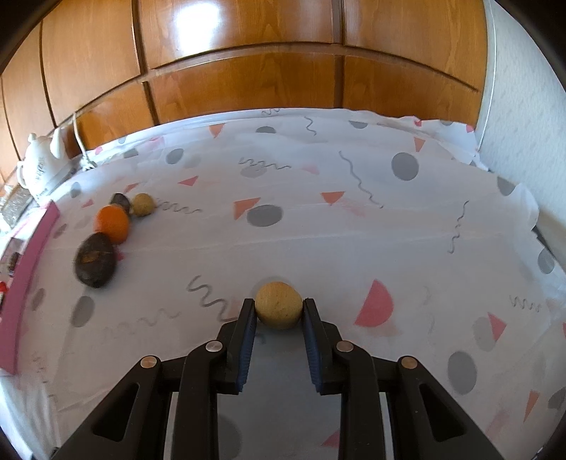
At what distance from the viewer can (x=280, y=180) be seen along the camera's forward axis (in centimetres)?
22.1

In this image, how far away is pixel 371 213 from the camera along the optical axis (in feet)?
0.589

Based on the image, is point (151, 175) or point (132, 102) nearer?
point (151, 175)

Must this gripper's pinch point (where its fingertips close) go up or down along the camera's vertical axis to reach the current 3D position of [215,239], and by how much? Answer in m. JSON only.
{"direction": "up", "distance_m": 0.042}

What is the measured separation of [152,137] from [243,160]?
0.256 m

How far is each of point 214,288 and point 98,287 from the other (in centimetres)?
11.0

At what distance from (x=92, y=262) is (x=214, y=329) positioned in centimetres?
12.0

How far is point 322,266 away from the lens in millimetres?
146

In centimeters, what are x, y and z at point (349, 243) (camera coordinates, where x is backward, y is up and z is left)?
(-15.7, 0.2, -5.4)

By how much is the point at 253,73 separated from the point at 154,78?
0.206 meters

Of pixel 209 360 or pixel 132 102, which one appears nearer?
pixel 209 360

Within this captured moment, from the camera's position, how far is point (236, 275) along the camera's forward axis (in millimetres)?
145

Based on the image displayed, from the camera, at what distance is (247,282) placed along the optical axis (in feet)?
0.462

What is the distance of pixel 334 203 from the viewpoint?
0.630 feet

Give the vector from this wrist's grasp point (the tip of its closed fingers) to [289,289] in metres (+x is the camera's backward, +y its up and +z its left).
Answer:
(0.018, 0.014, -0.005)

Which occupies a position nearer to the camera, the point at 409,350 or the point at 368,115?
the point at 409,350

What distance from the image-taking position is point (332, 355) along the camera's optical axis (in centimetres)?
7.4

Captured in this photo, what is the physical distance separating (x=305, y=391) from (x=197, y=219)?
16.1 centimetres

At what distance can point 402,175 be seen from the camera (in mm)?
190

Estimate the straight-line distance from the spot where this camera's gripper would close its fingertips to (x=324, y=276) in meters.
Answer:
0.036

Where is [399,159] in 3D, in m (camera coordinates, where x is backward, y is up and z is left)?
(-0.186, 0.089, -0.125)

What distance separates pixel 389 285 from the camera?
13.1 centimetres

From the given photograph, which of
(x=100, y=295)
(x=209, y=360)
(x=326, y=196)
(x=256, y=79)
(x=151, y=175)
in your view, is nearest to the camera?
(x=209, y=360)

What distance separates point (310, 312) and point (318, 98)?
15.51 inches

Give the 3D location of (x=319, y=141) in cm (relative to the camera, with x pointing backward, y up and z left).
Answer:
(-25.9, 13.8, -5.5)

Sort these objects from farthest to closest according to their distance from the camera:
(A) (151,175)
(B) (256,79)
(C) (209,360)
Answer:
(B) (256,79) → (A) (151,175) → (C) (209,360)

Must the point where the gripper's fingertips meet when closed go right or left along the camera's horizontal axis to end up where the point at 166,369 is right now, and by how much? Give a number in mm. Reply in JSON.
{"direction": "left", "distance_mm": 44}
